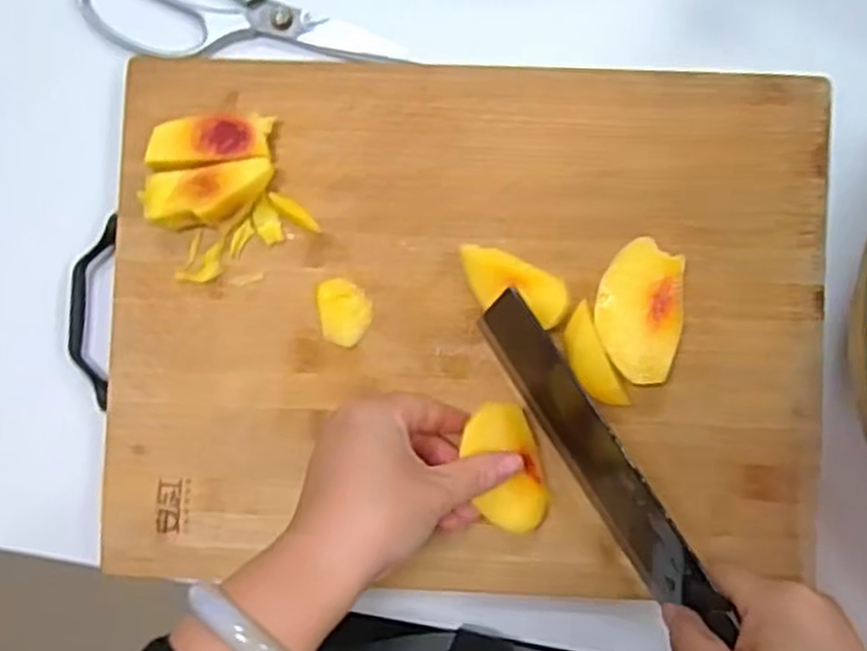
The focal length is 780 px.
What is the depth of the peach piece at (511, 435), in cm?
41.3
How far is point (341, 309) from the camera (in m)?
0.434
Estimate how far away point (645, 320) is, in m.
0.409
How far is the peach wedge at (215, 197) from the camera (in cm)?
42.8
